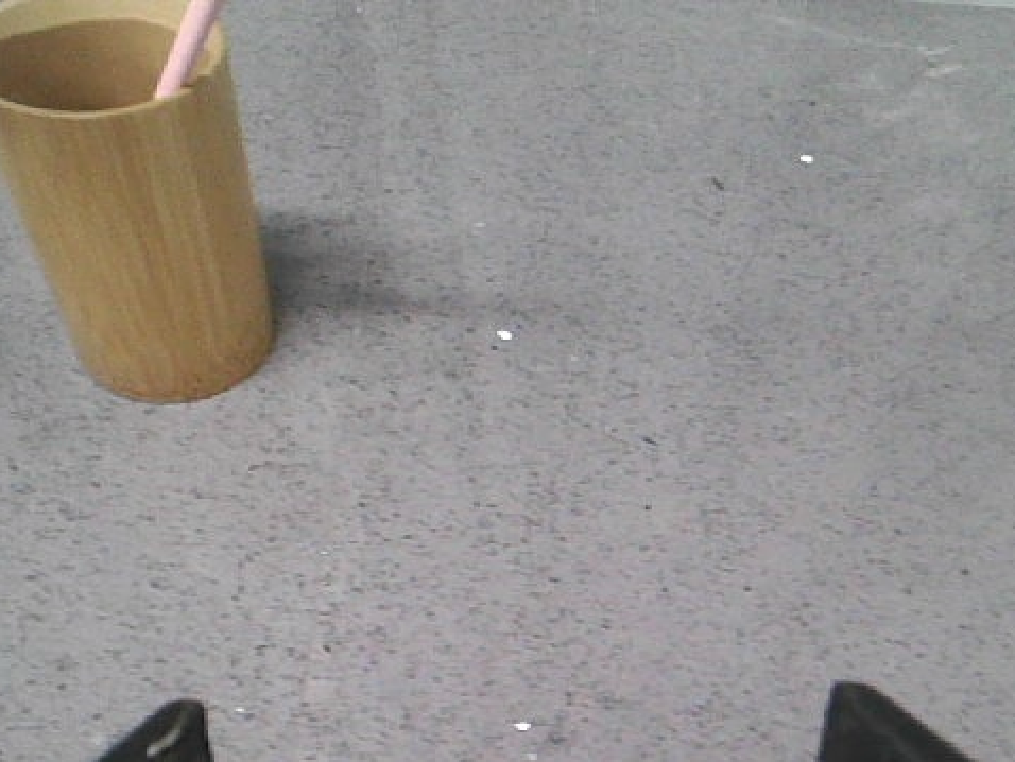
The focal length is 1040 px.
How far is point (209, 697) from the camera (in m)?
0.341
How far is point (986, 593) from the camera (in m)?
0.385
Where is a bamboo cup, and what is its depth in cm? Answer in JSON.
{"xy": [130, 185], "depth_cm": 33.1}
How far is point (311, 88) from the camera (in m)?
0.556
